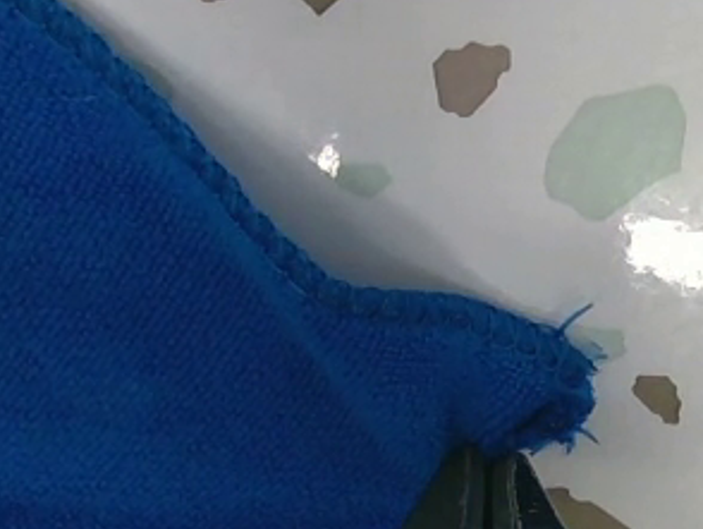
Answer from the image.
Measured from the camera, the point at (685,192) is 12.7 centimetres away.
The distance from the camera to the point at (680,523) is 14.8 centimetres.
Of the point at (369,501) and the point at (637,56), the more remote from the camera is the point at (369,501).
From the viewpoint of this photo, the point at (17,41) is 12.8 centimetres away.
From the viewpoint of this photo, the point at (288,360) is 14.1 centimetres away.
